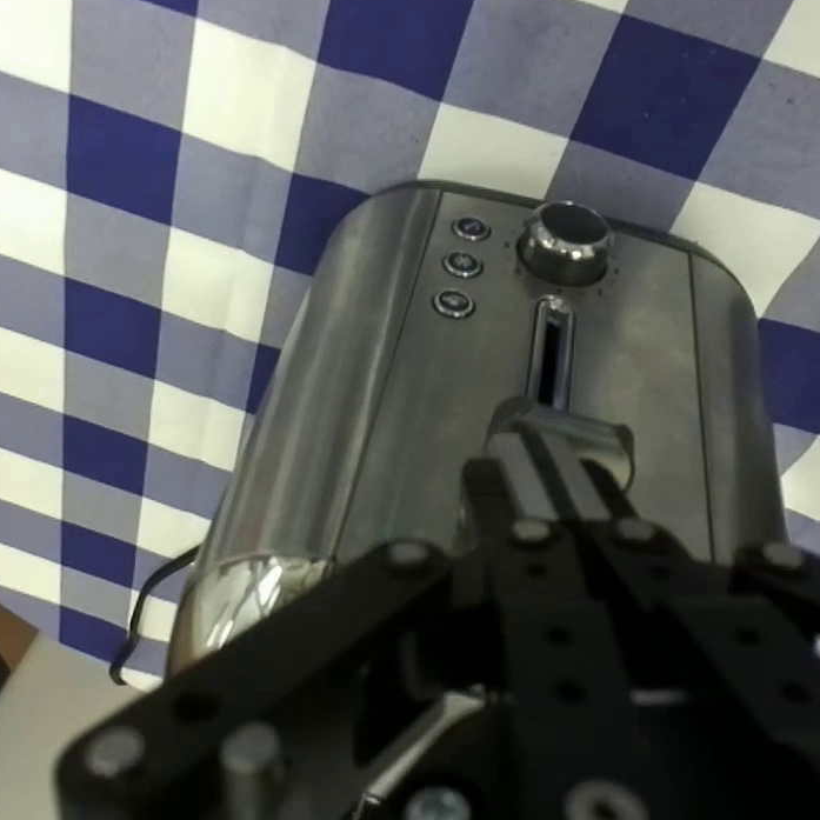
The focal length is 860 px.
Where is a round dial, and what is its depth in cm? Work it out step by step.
Position in the image: (565, 242)
Endpoints: (521, 235), (607, 253)
Apparent size = √((607 − 521)² + (253 − 235)²) = 88 px
Physical size ≈ 2.5 cm
Distance from the camera = focal length × physical size ÷ apparent size = 860 × 2.5 ÷ 88 = 24.4 cm
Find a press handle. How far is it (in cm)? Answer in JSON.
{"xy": [570, 422], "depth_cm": 17.7}
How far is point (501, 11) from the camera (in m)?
0.263
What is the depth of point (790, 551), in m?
0.122
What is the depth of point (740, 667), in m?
0.094
